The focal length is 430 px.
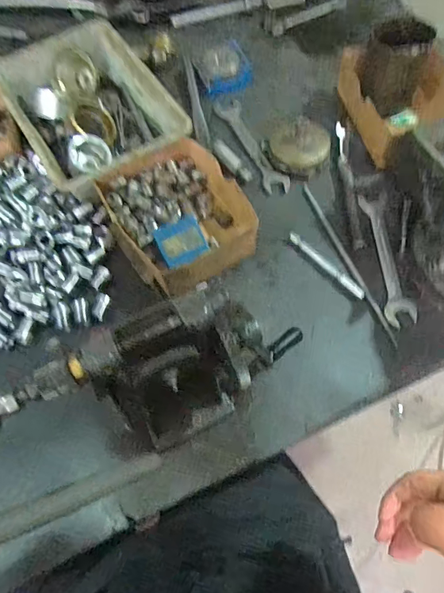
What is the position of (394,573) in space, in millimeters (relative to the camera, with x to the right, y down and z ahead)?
(333, 534, 839)

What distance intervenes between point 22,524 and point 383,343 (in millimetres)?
386

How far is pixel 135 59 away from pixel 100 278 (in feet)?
0.965

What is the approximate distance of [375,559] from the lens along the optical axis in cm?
85.8

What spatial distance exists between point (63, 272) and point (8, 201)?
0.338 feet

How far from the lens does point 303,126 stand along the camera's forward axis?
0.535 metres

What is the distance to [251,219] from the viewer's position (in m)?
0.468

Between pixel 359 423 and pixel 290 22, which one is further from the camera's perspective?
pixel 359 423

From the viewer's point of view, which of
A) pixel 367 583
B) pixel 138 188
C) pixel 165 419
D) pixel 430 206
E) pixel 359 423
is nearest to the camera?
pixel 165 419

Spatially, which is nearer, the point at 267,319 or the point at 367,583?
the point at 267,319

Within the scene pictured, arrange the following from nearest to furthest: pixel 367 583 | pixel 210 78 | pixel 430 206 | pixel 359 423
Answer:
pixel 430 206, pixel 210 78, pixel 367 583, pixel 359 423

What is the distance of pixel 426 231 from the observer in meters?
0.473

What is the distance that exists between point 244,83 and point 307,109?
0.098 meters

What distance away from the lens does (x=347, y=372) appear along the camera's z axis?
447mm

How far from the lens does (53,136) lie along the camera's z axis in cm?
58.3

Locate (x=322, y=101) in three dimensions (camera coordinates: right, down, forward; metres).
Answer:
(0.145, -0.281, 0.625)

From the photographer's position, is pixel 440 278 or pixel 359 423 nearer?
pixel 440 278

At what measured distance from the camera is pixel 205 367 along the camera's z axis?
0.429 meters

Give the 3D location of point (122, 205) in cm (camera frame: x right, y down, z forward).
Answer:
(-11.5, -10.6, 50.5)

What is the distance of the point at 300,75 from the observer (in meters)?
0.633

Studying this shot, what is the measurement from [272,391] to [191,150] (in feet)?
0.980

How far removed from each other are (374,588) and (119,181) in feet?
2.878

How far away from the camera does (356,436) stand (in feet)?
3.199
